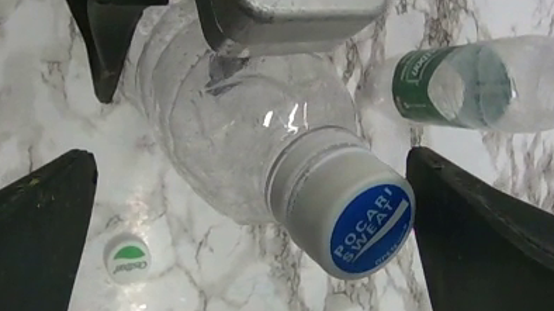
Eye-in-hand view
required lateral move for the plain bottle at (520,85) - right
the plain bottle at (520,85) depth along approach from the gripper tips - 128 mm
